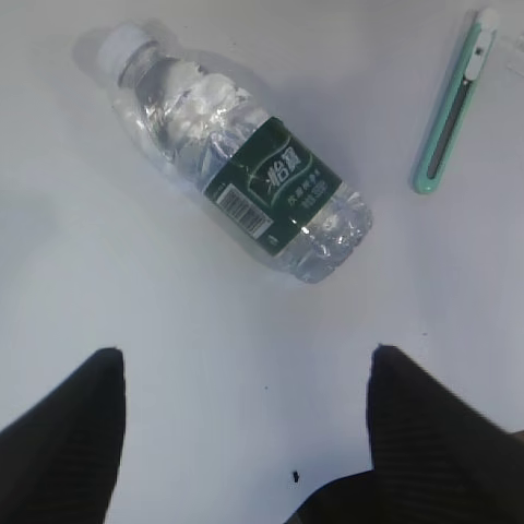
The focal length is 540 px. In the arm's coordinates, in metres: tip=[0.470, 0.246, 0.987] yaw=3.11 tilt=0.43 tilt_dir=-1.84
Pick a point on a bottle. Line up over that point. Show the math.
Bottle: pixel (205, 124)
Where the gripper would land: (204, 312)
Gap right in the image ≈ -0.002 m
Gap up in the image ≈ 0.104 m
Image right, in the arm's axes = (cos(yaw), sin(yaw)) = (cos(3.11), sin(3.11)) = (-1.000, 0.032)
Image up, in the arm's axes = (-sin(yaw), cos(yaw)) = (-0.032, -1.000)
Move = gap right × image right + gap up × image up = -0.002 × (-1.000, 0.032) + 0.104 × (-0.032, -1.000) = (-0.001, -0.104) m
New position = tip + move = (0.470, 0.246) + (-0.001, -0.104) = (0.469, 0.142) m
Length of the move = √((-0.001)² + (-0.104)²) = 0.104 m
Lined up before moving (within 0.02 m)? 0.104 ≥ 0.02, so no
